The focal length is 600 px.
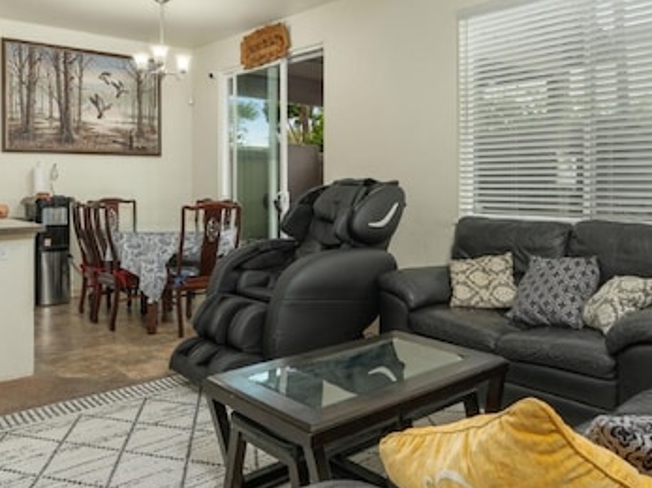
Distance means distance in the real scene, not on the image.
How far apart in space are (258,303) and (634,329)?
77.4 inches

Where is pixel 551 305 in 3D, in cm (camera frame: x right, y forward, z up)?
(115, 298, -31)

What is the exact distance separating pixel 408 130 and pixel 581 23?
1523mm

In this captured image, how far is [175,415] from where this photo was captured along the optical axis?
3.18 metres

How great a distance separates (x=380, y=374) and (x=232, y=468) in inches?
24.5

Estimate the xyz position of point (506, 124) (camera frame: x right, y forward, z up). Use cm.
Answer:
(123, 398, 81)

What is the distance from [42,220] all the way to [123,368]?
2707 millimetres

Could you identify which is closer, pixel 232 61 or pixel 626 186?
pixel 626 186

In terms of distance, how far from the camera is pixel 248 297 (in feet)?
11.8

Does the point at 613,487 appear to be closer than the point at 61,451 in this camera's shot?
Yes

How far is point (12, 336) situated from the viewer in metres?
3.89

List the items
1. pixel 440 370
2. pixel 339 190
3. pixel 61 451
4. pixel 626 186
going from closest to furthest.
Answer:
pixel 440 370 < pixel 61 451 < pixel 626 186 < pixel 339 190

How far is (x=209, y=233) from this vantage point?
4852 millimetres

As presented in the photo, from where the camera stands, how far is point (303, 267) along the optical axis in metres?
3.34

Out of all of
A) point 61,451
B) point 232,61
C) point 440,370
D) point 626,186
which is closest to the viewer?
point 440,370

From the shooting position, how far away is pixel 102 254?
527 centimetres

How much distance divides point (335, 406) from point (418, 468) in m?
0.99

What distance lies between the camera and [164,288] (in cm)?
496

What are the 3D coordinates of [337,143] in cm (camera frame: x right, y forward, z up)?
(12, 538, 90)

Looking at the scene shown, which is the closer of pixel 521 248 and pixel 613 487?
pixel 613 487

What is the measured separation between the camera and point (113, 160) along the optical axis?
6.97 meters

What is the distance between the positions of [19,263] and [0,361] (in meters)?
0.60

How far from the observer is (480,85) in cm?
413
